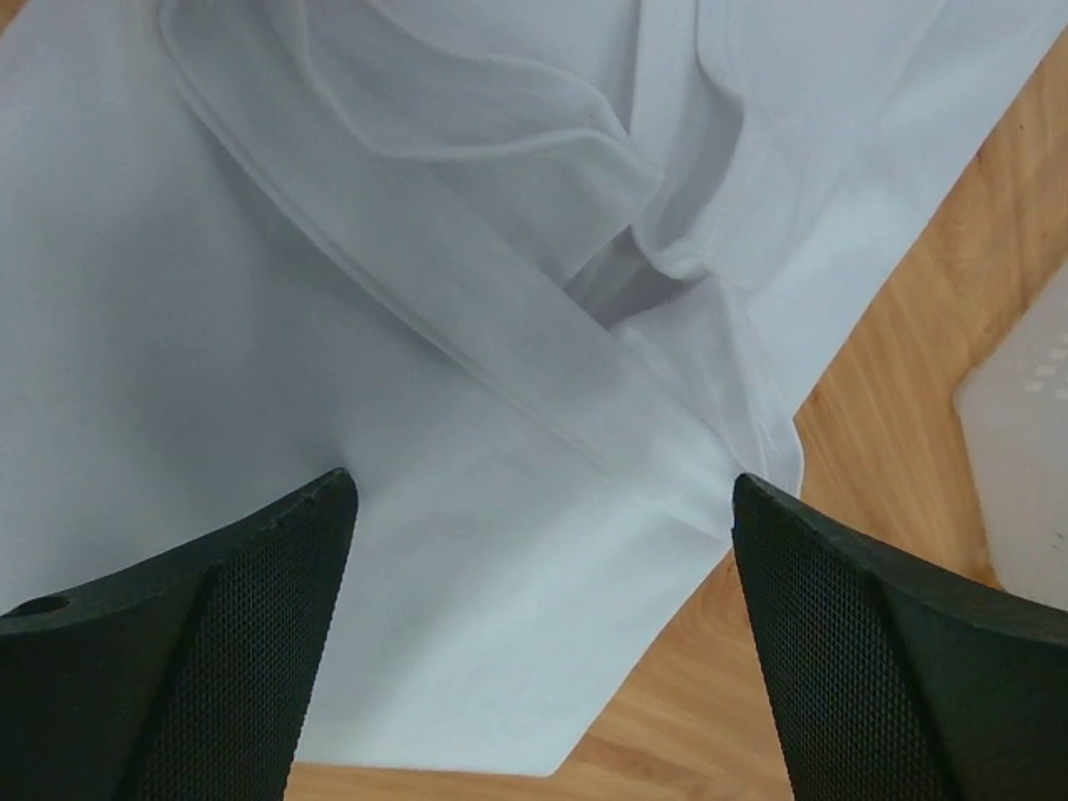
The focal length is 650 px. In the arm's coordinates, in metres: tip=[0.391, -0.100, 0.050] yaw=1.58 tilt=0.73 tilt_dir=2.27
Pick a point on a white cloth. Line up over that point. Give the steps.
White cloth: pixel (503, 259)
Spot straight below the gripper: (464, 434)
Offset right in the image ≈ 0.012 m
Offset up in the image ≈ 0.047 m
Image right, in the arm's axes = (cos(yaw), sin(yaw)) = (cos(1.58), sin(1.58)) = (-0.009, 1.000)
Image up, in the arm's axes = (-sin(yaw), cos(yaw)) = (-1.000, -0.009)
Move = offset right × image right + offset up × image up = 0.012 × (-0.009, 1.000) + 0.047 × (-1.000, -0.009) = (-0.047, 0.012) m
Target = tip + move = (0.391, -0.100) + (-0.047, 0.012) = (0.344, -0.088) m
Length of the move = √((-0.047)² + 0.012²) = 0.049 m
Lined up before the move (within 0.02 m)? 0.049 ≥ 0.02, so no
